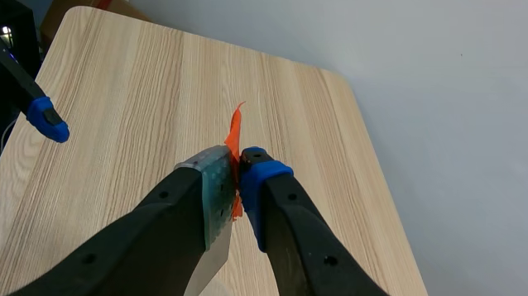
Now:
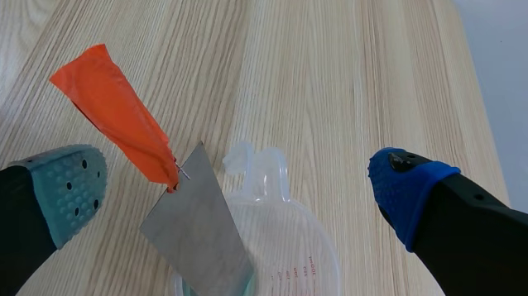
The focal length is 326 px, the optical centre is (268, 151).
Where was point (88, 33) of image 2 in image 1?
[60, 177]
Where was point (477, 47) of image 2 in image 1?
[370, 106]
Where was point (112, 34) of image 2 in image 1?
[76, 173]
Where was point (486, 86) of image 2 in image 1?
[387, 134]
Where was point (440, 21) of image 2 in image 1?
[333, 96]
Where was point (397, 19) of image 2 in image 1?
[296, 104]
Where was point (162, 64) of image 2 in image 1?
[115, 186]
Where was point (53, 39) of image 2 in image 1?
[35, 187]
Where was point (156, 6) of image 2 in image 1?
[106, 144]
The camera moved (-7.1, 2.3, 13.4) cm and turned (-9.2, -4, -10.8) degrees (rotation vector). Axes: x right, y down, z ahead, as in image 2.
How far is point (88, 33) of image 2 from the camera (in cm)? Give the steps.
In image 1: (60, 177)
Lens distortion: small
With the camera's turn undone = (60, 177) rotated by (9.2, 4, 10.8) degrees = (93, 89)
Parallax in y = 89 - 33 = 56 px
Pixels from centre = 89 - 151 = -62 px
Depth = (focal length * move down - pixels from centre * move ahead) / parallax = (326 * 2.3 - (-62) * 13.4) / 56 = (749.8 - (-830.8)) / 56 = 1580.6 / 56 = 28.2 cm
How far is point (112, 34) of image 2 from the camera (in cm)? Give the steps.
In image 1: (76, 173)
Lens distortion: small
With the camera's turn undone = (76, 173) rotated by (9.2, 4, 10.8) degrees = (108, 88)
Parallax in y = 88 - 34 = 54 px
Pixels from centre = 88 - 151 = -63 px
Depth = (focal length * move down - pixels from centre * move ahead) / parallax = (326 * 2.3 - (-63) * 13.4) / 54 = (749.8 - (-844.2)) / 54 = 1594 / 54 = 29.5 cm
